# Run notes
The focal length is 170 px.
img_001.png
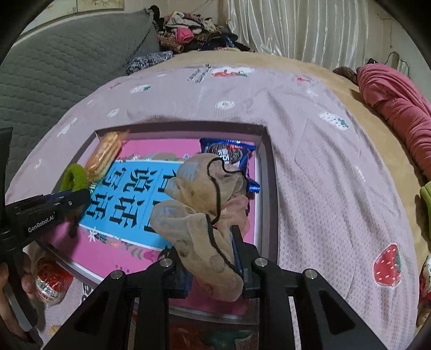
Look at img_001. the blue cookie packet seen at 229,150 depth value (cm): 18.3
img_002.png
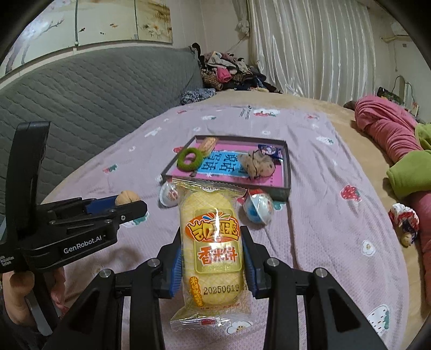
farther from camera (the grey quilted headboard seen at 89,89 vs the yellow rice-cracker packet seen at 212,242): grey quilted headboard
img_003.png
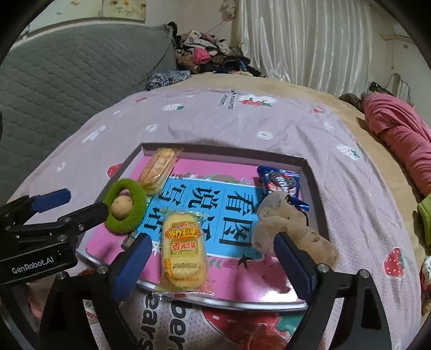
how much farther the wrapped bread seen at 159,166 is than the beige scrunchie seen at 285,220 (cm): 11.1
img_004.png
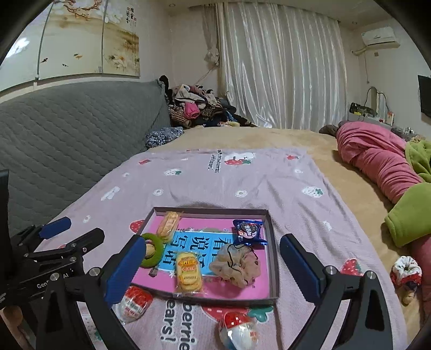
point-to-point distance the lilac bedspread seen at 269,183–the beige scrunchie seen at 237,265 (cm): 34.0
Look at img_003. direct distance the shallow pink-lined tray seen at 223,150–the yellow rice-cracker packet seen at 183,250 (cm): 18.5
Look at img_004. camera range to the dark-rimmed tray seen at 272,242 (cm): 31.3
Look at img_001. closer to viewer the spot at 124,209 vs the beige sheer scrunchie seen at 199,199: beige sheer scrunchie seen at 199,199
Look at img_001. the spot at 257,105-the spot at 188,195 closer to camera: spot at 188,195
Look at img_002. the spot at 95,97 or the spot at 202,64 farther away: spot at 202,64
